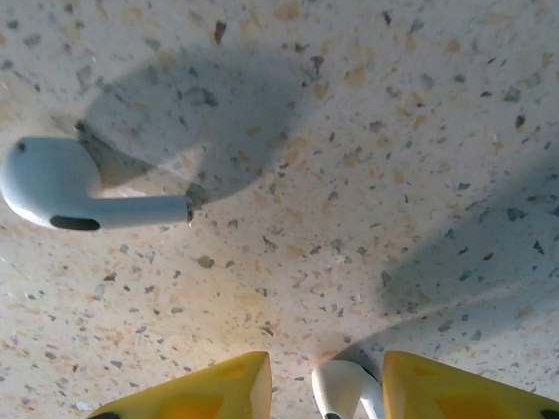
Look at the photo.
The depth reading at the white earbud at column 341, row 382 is 9.9 cm.
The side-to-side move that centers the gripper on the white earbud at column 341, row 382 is 0.4 cm to the right.
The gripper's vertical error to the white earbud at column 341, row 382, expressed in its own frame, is 0.7 cm down.
